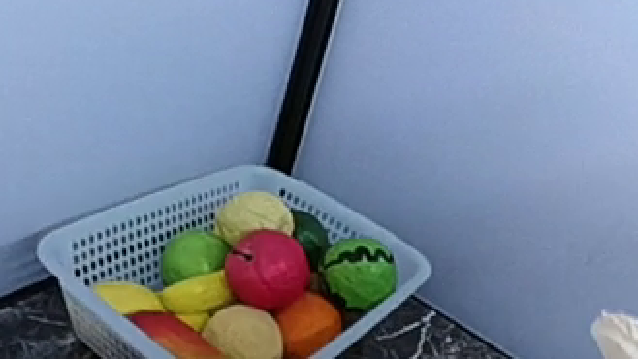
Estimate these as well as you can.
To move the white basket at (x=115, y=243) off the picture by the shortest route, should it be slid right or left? left
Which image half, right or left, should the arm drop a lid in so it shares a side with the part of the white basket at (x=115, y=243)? left
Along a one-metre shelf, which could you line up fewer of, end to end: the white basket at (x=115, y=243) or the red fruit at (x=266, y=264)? the white basket
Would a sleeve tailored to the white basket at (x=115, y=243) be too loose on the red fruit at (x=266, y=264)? yes
